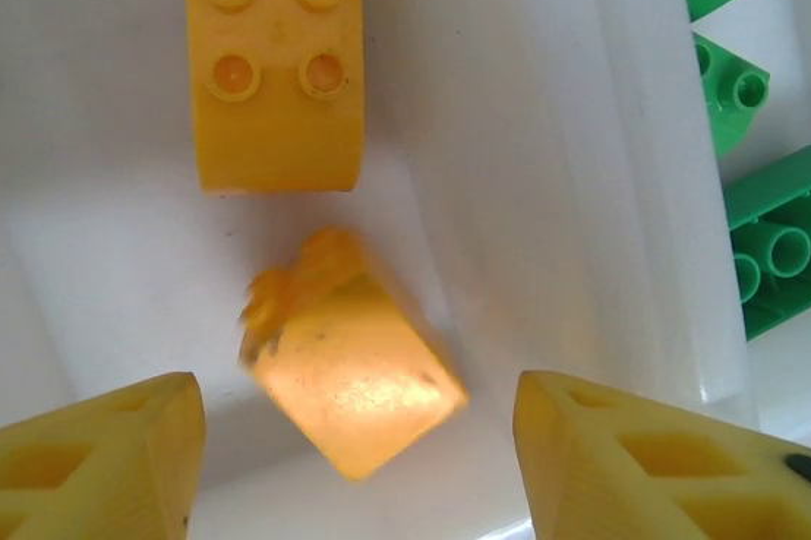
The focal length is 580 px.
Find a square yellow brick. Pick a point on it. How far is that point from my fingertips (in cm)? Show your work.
Where the fingertips would meet: pixel (358, 402), depth: about 9.4 cm
Square yellow brick: pixel (350, 363), depth: about 11.9 cm
Ahead = object depth - fingertip depth = 11.9 - 9.4 = 2.5 cm
Right of the fingertips: about -0.1 cm
Down from the fingertips: about 0.1 cm
Distance = sqrt(ahead^2 + right^2 + down^2) = sqrt(2.5^2 + (-0.1)^2 + 0.1^2) = 2.5 cm
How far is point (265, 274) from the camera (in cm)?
14.6
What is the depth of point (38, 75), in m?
0.13
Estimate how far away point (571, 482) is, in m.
0.07
